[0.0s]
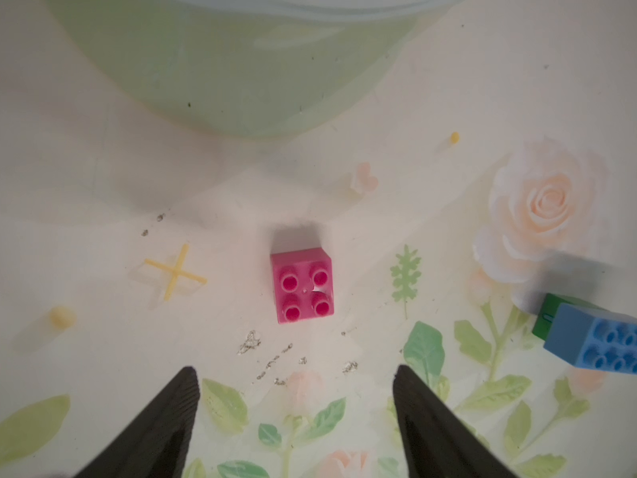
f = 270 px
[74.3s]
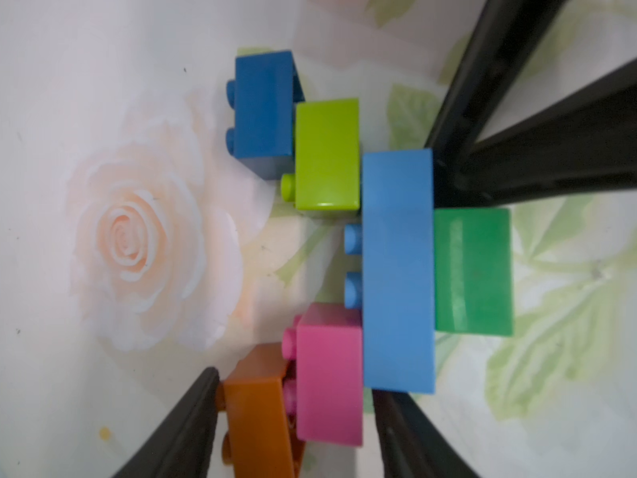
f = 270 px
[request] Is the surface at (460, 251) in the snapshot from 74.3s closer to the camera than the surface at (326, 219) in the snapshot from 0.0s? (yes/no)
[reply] yes
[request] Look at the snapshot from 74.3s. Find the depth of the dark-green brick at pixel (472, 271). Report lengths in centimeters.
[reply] 7.8
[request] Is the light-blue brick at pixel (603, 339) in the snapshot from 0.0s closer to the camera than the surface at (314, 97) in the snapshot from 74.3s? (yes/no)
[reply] no
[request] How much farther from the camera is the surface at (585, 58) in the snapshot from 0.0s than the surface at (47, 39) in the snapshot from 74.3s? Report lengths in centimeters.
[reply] 4.5
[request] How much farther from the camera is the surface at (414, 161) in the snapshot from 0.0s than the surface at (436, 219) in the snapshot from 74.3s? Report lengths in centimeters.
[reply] 8.6
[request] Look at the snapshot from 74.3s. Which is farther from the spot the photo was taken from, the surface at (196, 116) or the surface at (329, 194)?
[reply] surface at (196, 116)
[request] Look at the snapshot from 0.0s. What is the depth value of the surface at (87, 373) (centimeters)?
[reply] 14.4
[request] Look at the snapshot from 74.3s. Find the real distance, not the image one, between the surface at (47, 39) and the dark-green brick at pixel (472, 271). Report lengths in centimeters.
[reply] 23.0
